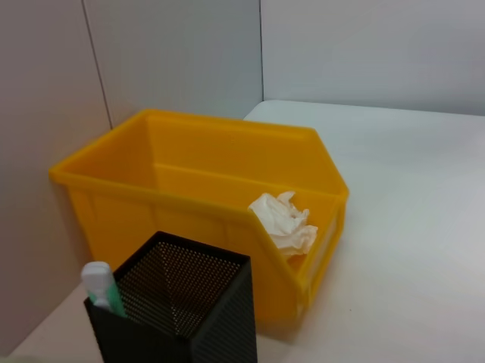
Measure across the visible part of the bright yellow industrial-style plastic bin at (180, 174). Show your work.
Real span ≈ 24.0 cm
Edge pixels: (80, 150), (336, 243)
Span in pixels = √((336 − 80)² + (243 − 150)²) = 272 px
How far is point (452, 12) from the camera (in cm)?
66.3
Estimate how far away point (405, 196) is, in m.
0.521
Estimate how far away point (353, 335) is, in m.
0.362
